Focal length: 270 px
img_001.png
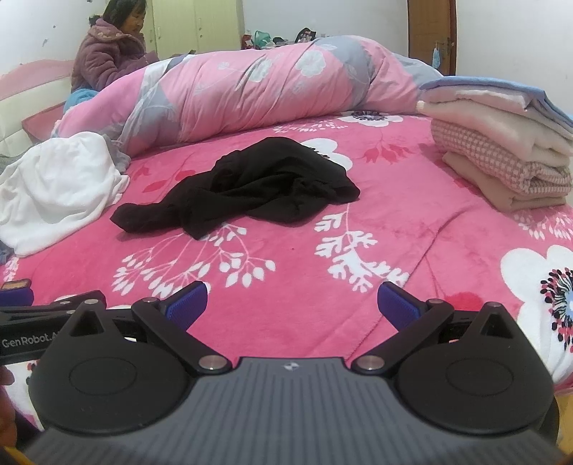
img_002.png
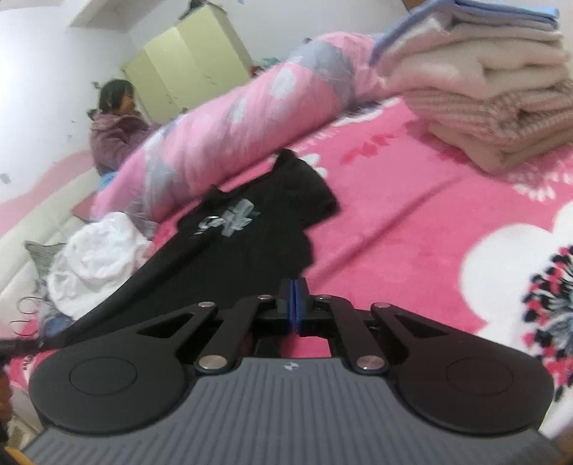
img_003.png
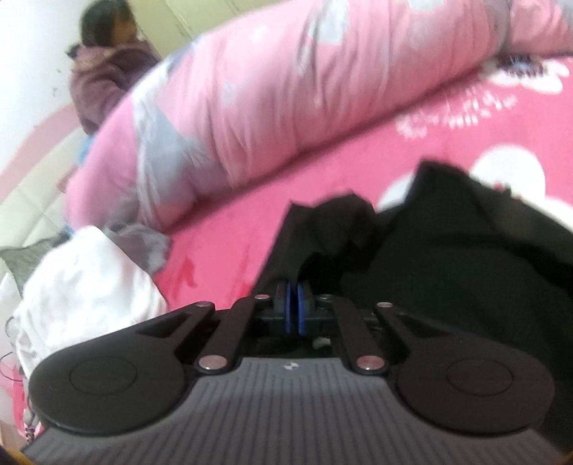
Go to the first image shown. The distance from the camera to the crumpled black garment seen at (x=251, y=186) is 38.2 cm.
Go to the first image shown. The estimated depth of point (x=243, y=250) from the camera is 31.0 cm.
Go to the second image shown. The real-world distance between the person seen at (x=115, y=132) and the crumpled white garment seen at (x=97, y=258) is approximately 66.6 cm.
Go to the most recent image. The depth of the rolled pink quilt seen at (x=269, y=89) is 30.9 cm.
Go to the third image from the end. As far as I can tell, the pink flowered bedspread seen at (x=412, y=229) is 32.1 cm from the camera.
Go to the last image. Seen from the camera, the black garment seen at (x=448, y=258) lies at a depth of 17.4 cm.
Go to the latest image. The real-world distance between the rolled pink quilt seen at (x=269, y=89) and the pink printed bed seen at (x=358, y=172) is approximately 15.4 cm.
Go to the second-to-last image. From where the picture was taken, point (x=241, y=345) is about 6.5 cm away.
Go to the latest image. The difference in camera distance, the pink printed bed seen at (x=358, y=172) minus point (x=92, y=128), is -28.7 cm.
